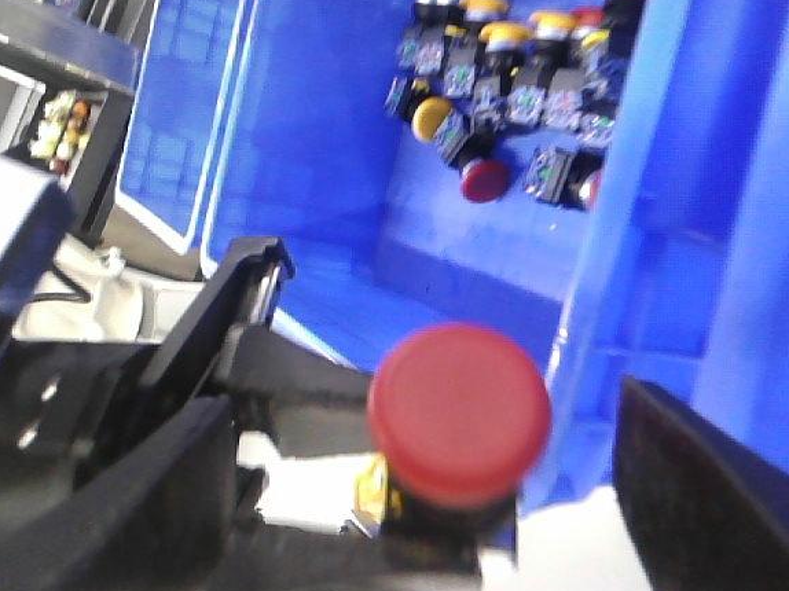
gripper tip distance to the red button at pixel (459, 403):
1.9 centimeters
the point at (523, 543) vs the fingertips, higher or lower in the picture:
lower
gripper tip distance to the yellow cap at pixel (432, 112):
43.5 centimeters
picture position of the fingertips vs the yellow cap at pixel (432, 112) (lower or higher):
lower
